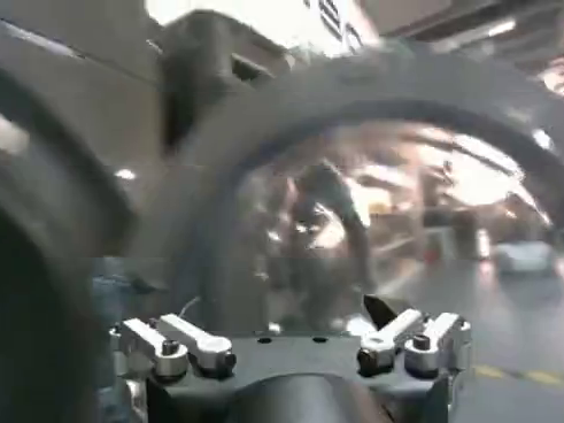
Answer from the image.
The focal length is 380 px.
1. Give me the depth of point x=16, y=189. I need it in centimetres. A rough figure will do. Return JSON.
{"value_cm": 33}
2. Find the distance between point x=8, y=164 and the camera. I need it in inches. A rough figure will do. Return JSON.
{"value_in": 13}
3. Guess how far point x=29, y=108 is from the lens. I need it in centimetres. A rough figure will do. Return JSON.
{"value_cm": 34}
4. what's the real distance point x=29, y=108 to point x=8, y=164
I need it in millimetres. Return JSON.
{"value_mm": 55}
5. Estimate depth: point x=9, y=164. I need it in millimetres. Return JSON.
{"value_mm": 328}
